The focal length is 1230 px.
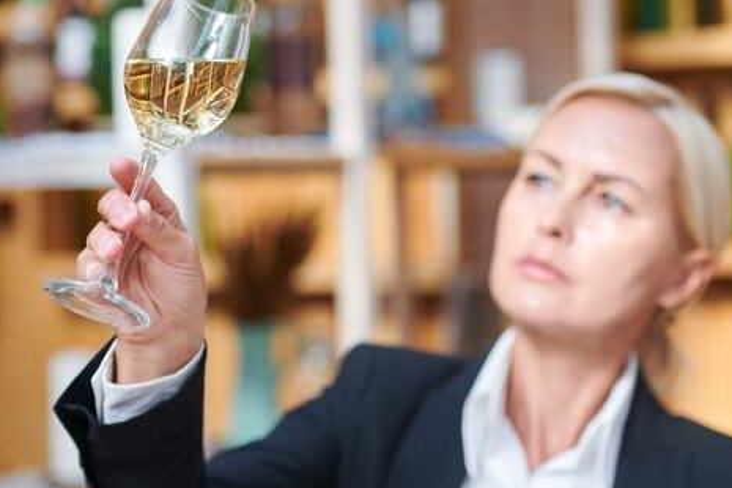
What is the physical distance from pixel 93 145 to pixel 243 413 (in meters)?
0.53

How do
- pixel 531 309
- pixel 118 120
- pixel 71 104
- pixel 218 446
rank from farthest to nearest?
pixel 71 104 → pixel 218 446 → pixel 118 120 → pixel 531 309

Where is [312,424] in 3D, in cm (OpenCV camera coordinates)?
(-6, 19, 129)

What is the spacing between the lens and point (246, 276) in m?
1.91

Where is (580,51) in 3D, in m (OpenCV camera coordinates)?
(0.44, -0.39, 2.52)

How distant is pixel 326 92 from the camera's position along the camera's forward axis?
285cm

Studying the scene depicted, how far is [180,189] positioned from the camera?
1.49 meters

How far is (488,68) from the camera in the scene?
2.42m

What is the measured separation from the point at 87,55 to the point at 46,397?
4.88 feet

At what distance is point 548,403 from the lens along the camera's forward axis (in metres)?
1.32

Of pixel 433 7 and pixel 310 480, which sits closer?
pixel 310 480

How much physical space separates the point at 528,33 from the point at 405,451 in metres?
1.55

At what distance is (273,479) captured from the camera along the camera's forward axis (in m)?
1.21

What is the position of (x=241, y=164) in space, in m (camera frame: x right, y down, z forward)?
(-0.17, -0.11, 1.69)

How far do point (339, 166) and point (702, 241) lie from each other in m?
0.65

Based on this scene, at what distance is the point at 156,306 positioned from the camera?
904 mm

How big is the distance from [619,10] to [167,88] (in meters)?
2.02

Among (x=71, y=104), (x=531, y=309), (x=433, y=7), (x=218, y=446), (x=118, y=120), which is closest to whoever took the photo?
(x=531, y=309)

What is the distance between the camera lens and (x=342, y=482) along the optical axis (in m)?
1.28

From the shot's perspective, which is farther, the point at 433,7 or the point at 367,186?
the point at 433,7

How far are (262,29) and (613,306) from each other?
106 cm

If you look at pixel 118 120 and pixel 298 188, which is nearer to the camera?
pixel 118 120

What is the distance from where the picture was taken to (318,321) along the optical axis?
2.95 m
